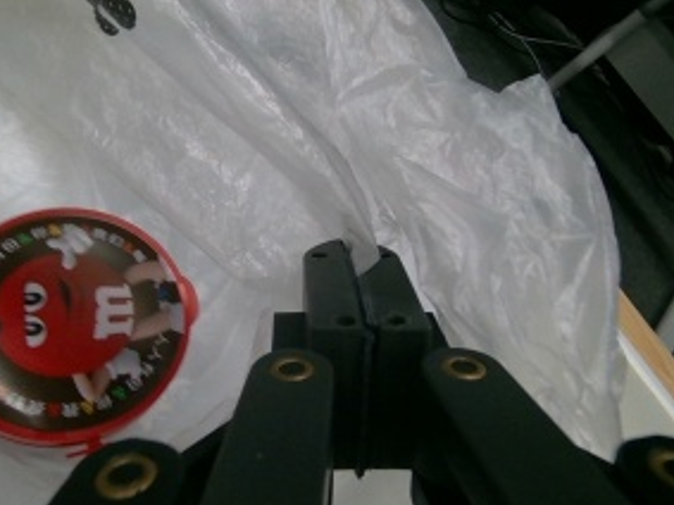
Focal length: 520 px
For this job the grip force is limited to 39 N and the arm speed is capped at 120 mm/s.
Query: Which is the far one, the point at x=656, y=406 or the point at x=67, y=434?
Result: the point at x=656, y=406
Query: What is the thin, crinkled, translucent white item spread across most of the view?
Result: It is a plastic bag.
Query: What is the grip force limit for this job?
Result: The grip force is limited to 39 N.
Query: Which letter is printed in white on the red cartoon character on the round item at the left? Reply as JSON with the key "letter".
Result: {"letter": "m"}
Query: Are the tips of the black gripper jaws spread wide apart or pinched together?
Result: Pinched together
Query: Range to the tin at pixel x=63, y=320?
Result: 13.0 cm
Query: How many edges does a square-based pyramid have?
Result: A square-based pyramid has eight edges.
